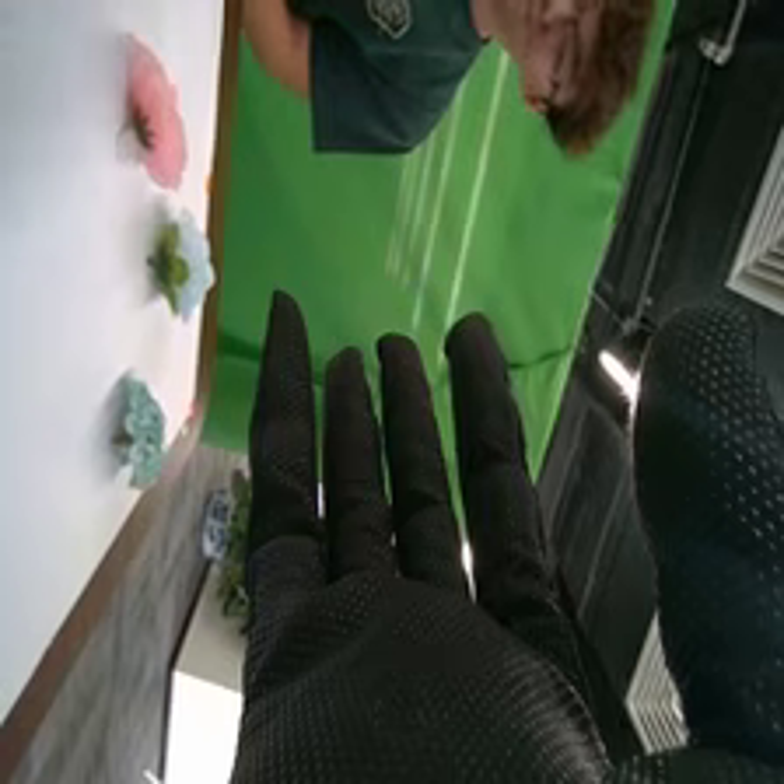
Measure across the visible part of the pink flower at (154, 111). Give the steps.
Actual size ≈ 2.6 cm
Endpoints: (132, 115), (177, 107)
Apparent size = √((177 - 132)² + (115 - 107)²) = 46 px
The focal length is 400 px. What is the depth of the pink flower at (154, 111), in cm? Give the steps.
Distance from the camera = focal length × actual size / apparent size = 400 × 2.6 / 46 = 22.6 cm
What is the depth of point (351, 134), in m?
0.784
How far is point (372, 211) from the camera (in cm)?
134.7
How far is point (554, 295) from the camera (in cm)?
142.5
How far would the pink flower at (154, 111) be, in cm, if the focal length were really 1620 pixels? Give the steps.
Distance from the camera = focal length × actual size / apparent size = 1620 × 2.6 / 46 = 91.6 cm
